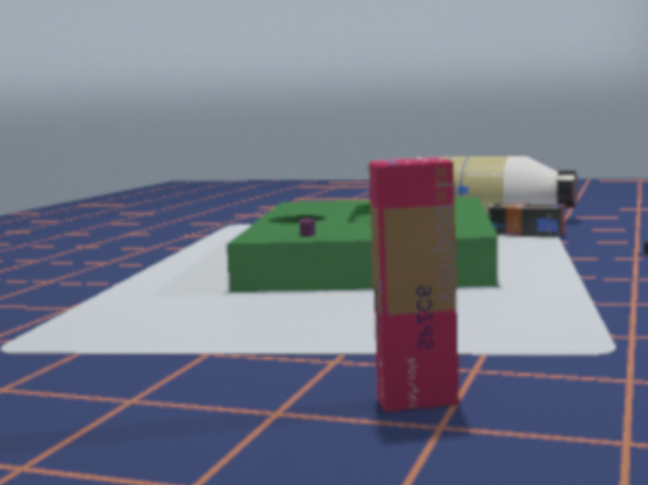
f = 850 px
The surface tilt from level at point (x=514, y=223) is 90°.
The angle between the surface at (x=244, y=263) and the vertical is 0°.
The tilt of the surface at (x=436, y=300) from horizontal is 90°.
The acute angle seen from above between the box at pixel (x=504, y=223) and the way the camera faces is 62°.
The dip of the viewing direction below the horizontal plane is 10°.
